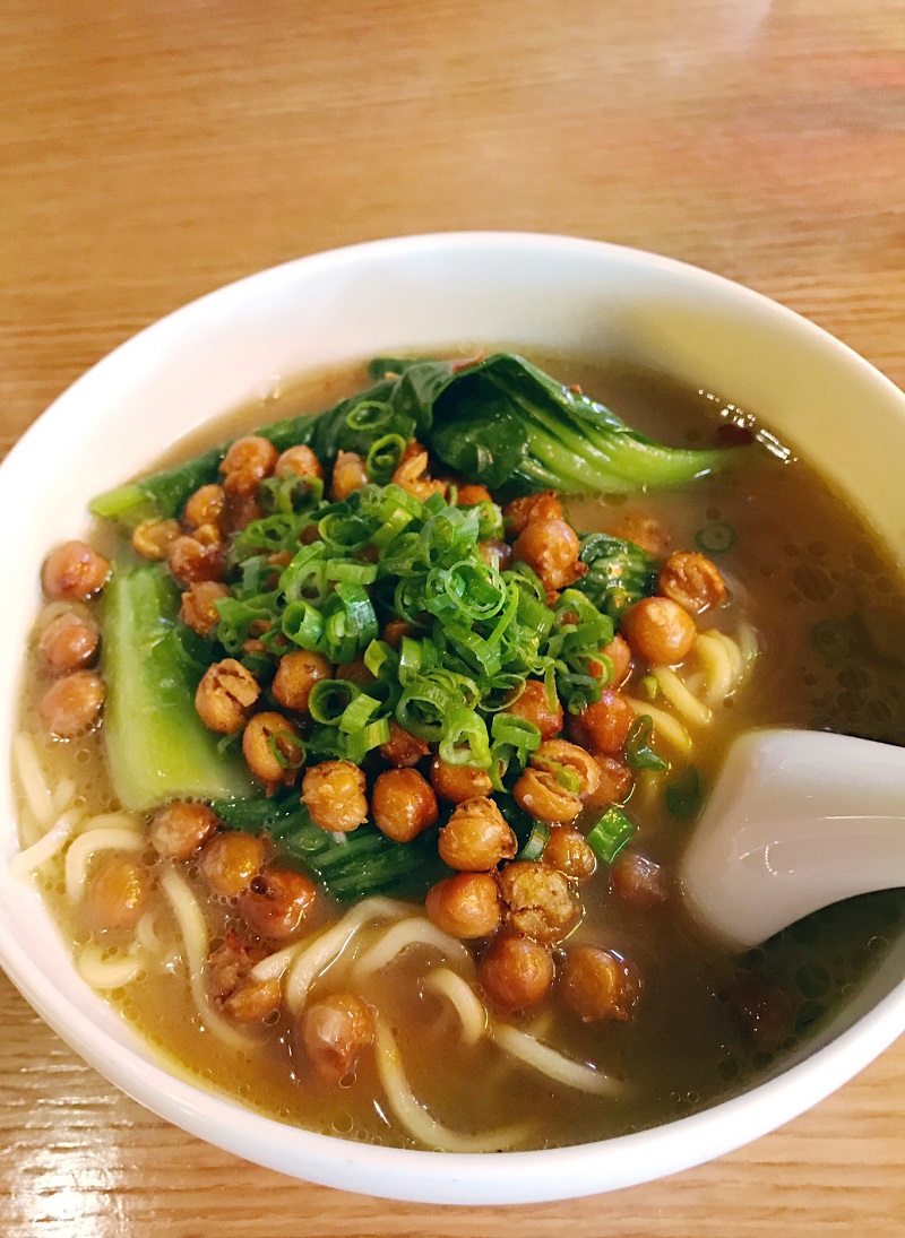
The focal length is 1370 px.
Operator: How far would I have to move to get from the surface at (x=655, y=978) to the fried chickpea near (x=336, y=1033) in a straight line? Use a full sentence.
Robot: The straight-line distance between the surface at (x=655, y=978) and the fried chickpea near (x=336, y=1033) is 53 millimeters.
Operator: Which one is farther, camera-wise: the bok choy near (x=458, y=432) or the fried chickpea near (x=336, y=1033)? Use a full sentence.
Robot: Comparing the fried chickpea near (x=336, y=1033) and the bok choy near (x=458, y=432), the more distant object is the bok choy.
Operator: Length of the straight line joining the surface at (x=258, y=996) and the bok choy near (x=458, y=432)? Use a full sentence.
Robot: Measured point to point, the surface at (x=258, y=996) and the bok choy near (x=458, y=432) are 115 millimeters apart.
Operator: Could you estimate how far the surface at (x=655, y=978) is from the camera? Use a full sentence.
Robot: The distance between the camera and the surface at (x=655, y=978) comes out to 226 millimeters.
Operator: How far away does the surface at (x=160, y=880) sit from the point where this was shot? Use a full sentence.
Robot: The estimated depth of the surface at (x=160, y=880) from the camera is 236 millimeters.
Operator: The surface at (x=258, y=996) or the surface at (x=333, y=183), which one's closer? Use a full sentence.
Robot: Depth-wise, of the surface at (x=333, y=183) and the surface at (x=258, y=996), the nearer is the surface at (x=258, y=996).
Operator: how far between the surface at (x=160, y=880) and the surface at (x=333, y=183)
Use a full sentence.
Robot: A string stretched from the surface at (x=160, y=880) to the surface at (x=333, y=183) would measure 185 millimeters.
